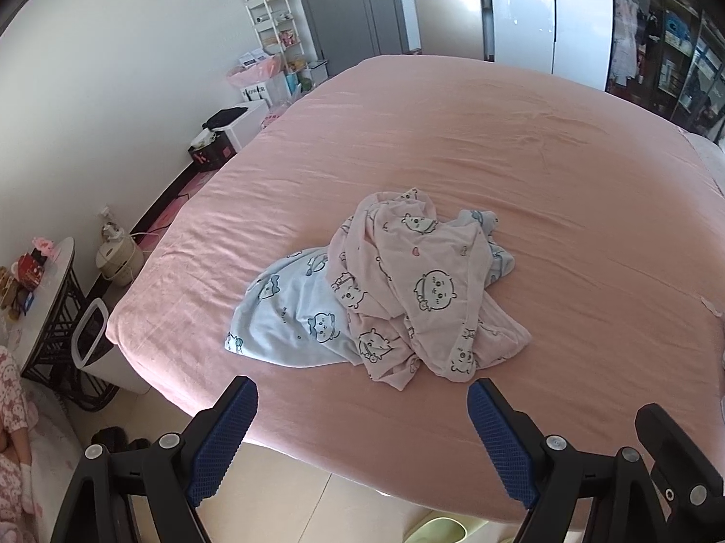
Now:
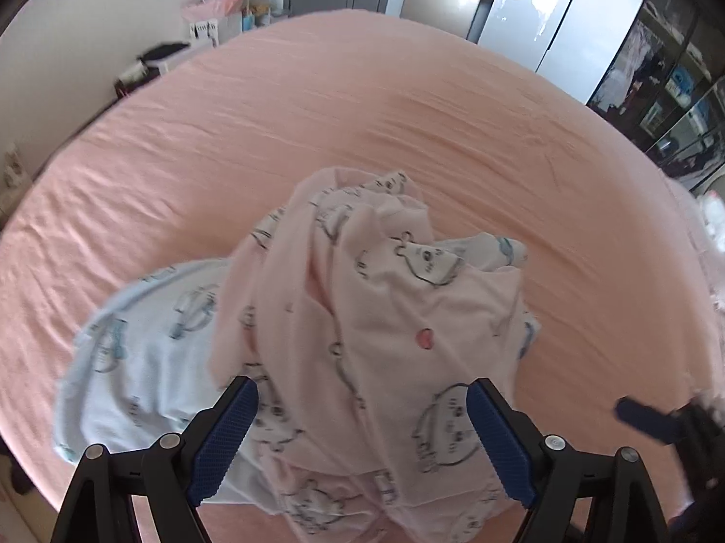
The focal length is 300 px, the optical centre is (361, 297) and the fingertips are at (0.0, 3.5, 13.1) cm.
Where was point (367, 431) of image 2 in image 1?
[394, 291]
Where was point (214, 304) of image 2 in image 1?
[326, 258]
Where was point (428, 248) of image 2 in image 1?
[417, 218]
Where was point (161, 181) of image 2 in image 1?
[279, 215]
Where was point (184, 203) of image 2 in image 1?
[297, 224]
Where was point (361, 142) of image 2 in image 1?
[397, 175]
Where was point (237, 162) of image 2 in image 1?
[323, 199]
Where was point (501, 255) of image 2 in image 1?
[474, 219]
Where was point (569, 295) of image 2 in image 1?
[546, 241]
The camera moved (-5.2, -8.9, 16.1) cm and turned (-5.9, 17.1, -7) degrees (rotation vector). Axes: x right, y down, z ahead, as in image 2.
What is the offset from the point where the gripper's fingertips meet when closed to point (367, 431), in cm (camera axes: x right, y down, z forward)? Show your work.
Same point in image 1: (394, 291)
Lens distortion: small
Without the rotation = (394, 291) rotated by (5.9, -17.1, 7) degrees = (306, 258)
Shift in y = 258 - 431 = -173 px
Pixels from centre = 258 - 297 = -39 px
Depth = (focal length · move down - pixels from centre · move ahead) / shift = (300 · (-8.9) - (-39) · 16.1) / (-173) = (-2670 - (-627.9)) / (-173) = -2042.1 / (-173) = 11.8 cm
Right of the camera ≈ 0.3 cm
Down from the camera ≈ 5.6 cm
From the fingertips = (right, down, depth) - fingertips = (0.3, 5.6, 11.8) - (0.0, 3.5, 13.1) = (0.3, 2.1, -1.3) cm
Between the fingers? maybe
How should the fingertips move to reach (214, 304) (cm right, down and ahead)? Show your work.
Same point in image 1: (326, 258)
Lens distortion: small
Without the rotation = (326, 258) rotated by (5.9, -17.1, 7) degrees = (235, 211)
Shift in y = 211 - 304 = -93 px
Pixels from centre = 211 - 297 = -86 px
Depth = (focal length · move down - pixels from centre · move ahead) / shift = (300 · (-8.9) - (-86) · 16.1) / (-93) = (-2670 - (-1384.6)) / (-93) = -1285.4 / (-93) = 13.8 cm
Right of the camera ≈ -7.4 cm
Down from the camera ≈ 0.3 cm
From the fingertips = (right, down, depth) - fingertips = (-7.4, 0.3, 13.8) - (0.0, 3.5, 13.1) = (-7.4, -3.2, 0.7) cm
Between the fingers? no
